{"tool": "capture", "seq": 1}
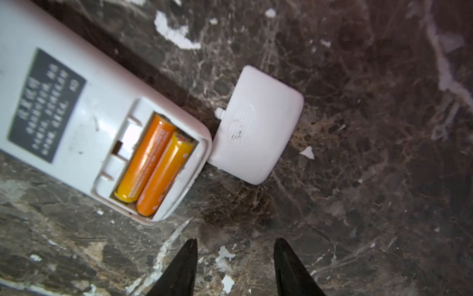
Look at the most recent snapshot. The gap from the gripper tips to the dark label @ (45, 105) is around 0.10 metres.
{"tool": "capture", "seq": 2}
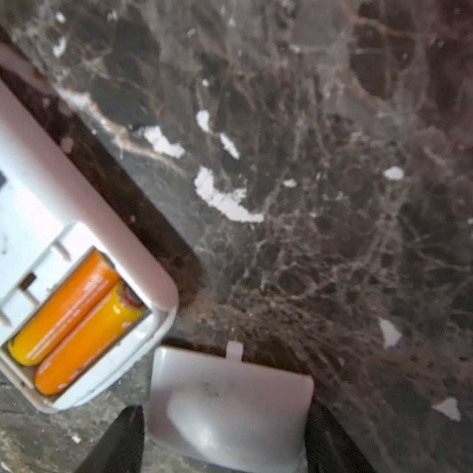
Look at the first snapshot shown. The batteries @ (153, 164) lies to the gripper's left.
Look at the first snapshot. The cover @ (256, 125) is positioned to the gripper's right.
